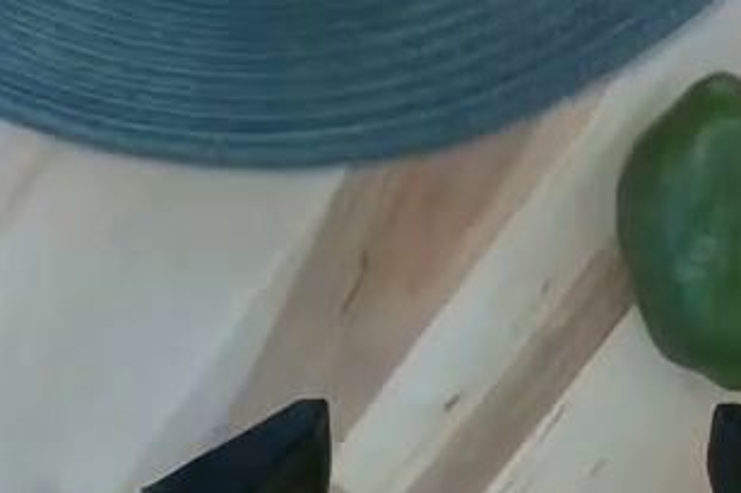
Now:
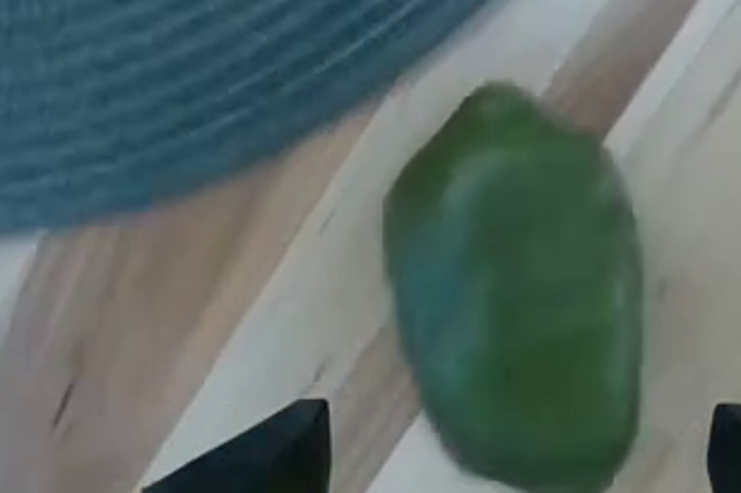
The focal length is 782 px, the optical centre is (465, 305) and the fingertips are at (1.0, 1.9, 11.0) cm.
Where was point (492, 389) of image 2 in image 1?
[719, 291]
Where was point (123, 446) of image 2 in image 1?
[390, 336]
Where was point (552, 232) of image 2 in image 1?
out of view
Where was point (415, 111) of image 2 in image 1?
[643, 86]
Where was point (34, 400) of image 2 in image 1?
[330, 293]
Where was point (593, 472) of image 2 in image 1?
out of view
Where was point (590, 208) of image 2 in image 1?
out of view
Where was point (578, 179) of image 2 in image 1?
out of view
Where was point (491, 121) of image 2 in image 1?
[722, 98]
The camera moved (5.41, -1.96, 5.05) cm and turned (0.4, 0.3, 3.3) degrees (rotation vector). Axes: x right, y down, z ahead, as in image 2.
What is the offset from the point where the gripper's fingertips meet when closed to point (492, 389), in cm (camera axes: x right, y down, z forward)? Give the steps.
In image 1: (719, 291)
Lens distortion: small
Without the rotation = (719, 291) rotated by (-0.4, -0.3, -3.3) degrees = (713, 282)
Shift in x = 713 - 492 = 221 px
Pixels from centre = 713 - 465 = 248 px
Depth = (focal length * move right - pixels from centre * move ahead) / shift = (782 * 5.41 - 248 * 5.05) / 221 = (4230.62 - 1252.4) / 221 = 2978.22 / 221 = 13.5 cm
Right of the camera = (x - centre x) * depth / focal length = (492 - 465) * 13.5 / 782 = 0.5 cm
Down from the camera = (y - centre y) * depth / focal length = (389 - 305) * 13.5 / 782 = 1.5 cm
From the fingertips = (right, down, depth) - fingertips = (0.5, 1.5, 13.5) - (1.0, 1.9, 11.0) = (-0.5, -0.4, 2.5) cm
Would closing now pinch that exact spot? no
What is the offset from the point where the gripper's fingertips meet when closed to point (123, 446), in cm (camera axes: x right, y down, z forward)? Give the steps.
In image 1: (390, 336)
Lens distortion: small
Without the rotation = (390, 336) rotated by (-0.4, -0.3, -3.3) degrees = (388, 346)
Shift in x = 388 - 123 = 265 px
Pixels from centre = 388 - 465 = -77 px
Depth = (focal length * move right - pixels from centre * move ahead) / shift = (782 * 5.41 - (-77) * 5.05) / 265 = (4230.62 - (-388.85)) / 265 = 4619.47 / 265 = 17.4 cm
Right of the camera = (x - centre x) * depth / focal length = (123 - 465) * 17.4 / 782 = -7.6 cm
Down from the camera = (y - centre y) * depth / focal length = (446 - 305) * 17.4 / 782 = 3.1 cm
From the fingertips = (right, down, depth) - fingertips = (-7.6, 3.1, 17.4) - (1.0, 1.9, 11.0) = (-8.6, 1.2, 6.4) cm
Would closing now pinch that exact spot? no
